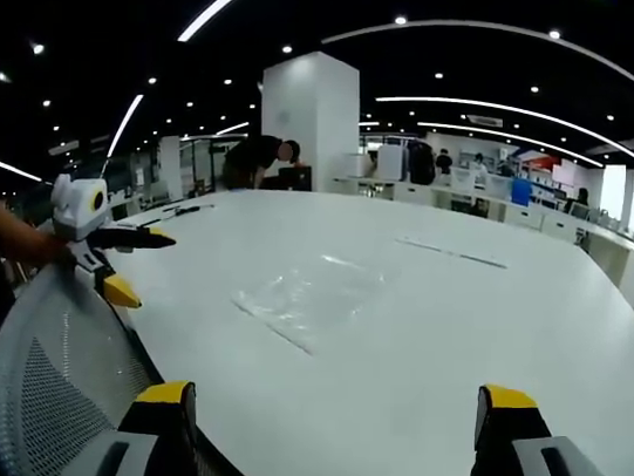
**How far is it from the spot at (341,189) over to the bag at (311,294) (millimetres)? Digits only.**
2719

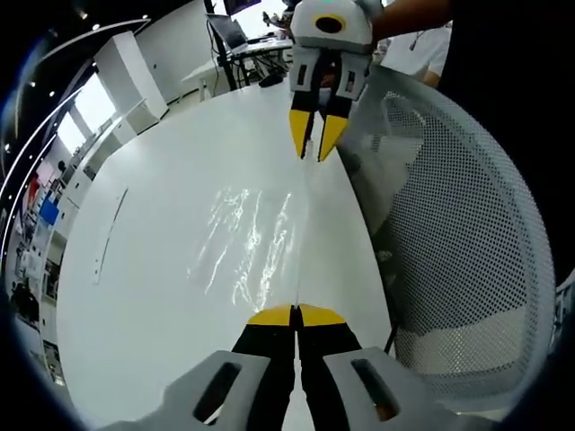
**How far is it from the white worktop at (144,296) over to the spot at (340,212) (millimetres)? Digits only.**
340

